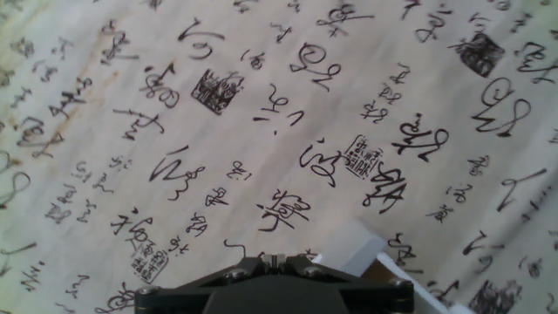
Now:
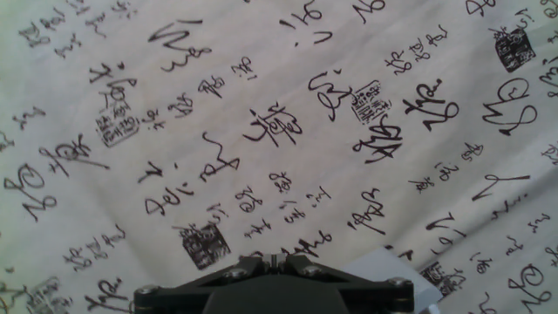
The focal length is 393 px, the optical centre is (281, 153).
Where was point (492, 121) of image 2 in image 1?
[486, 130]
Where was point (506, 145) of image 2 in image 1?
[510, 146]
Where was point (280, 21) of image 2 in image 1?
[254, 119]
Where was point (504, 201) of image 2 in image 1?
[529, 201]
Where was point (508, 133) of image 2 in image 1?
[508, 134]
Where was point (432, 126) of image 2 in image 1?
[427, 156]
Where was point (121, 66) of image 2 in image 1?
[136, 211]
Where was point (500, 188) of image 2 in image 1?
[521, 190]
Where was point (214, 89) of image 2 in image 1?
[219, 199]
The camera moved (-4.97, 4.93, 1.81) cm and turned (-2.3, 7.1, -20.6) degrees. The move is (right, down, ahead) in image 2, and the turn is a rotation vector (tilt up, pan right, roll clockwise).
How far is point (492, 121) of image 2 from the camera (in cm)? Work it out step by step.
Match in image 1: (486, 130)
Lens distortion: small
With the camera's turn undone = (486, 130) rotated by (2.3, -7.1, 20.6) degrees = (426, 177)
Disparity in x = 426 - 492 = -66 px
Pixels from centre = 426 - 281 = 145 px
Depth = (focal length * move right - pixels from centre * move ahead) / disparity = (393 * (-4.97) - 145 * 1.81) / (-66) = (-1953.21 - 262.45) / (-66) = -2215.66 / (-66) = 33.6 cm
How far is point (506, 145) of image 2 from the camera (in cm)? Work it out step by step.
Match in image 1: (510, 146)
Lens distortion: small
With the camera's turn undone = (510, 146) rotated by (2.3, -7.1, 20.6) degrees = (441, 199)
Disparity in x = 441 - 506 = -65 px
Pixels from centre = 441 - 281 = 160 px
Depth = (focal length * move right - pixels from centre * move ahead) / disparity = (393 * (-4.97) - 160 * 1.81) / (-65) = (-1953.21 - 289.6) / (-65) = -2242.81 / (-65) = 34.5 cm
